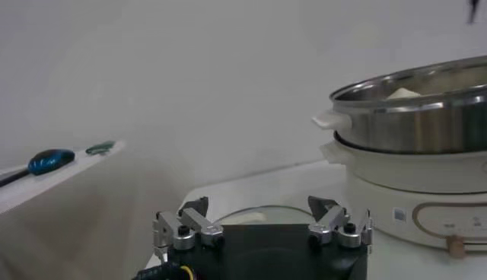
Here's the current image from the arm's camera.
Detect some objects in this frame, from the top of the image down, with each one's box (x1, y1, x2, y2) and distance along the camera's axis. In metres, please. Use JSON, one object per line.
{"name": "dark green object", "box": [85, 141, 116, 155], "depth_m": 0.583}
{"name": "white electric cooker", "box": [321, 141, 487, 250], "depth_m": 0.318}
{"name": "blue computer mouse", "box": [27, 149, 75, 176], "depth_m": 0.470}

